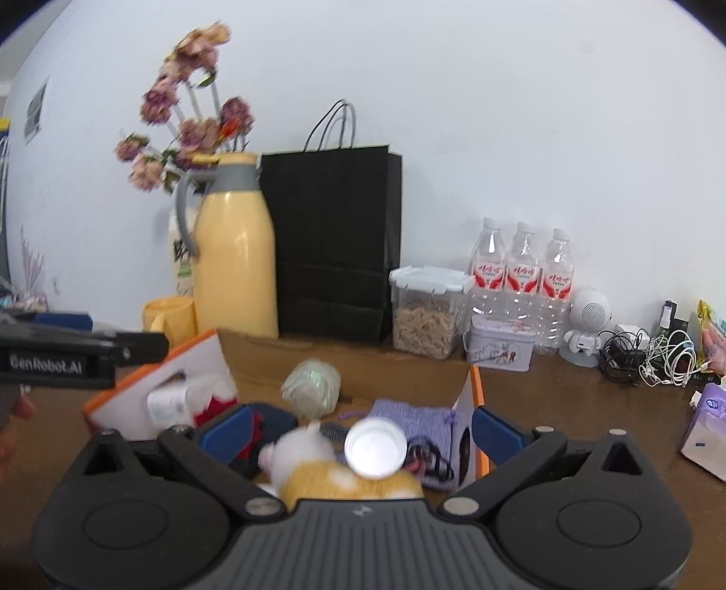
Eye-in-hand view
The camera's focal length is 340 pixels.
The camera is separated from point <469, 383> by 0.328 m.
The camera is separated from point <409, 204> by 0.585 m.
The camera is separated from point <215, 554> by 0.041 m.
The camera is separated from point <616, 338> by 0.485 m.
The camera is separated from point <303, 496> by 0.192 m.
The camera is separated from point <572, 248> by 0.514 m.
